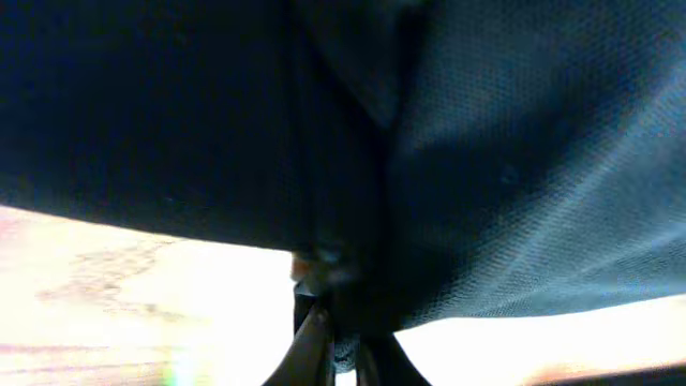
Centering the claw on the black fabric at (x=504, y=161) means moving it 36mm to the right and 44mm up.
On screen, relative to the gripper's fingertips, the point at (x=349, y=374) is lower.
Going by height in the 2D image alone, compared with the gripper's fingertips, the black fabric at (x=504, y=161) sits higher.
